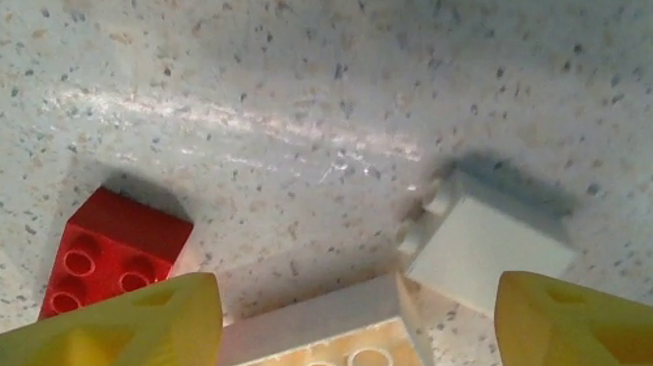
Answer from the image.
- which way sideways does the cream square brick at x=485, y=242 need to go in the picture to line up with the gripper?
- left
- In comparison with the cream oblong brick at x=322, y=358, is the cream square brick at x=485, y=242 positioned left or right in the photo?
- right
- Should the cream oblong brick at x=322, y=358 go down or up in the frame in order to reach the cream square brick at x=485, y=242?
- up
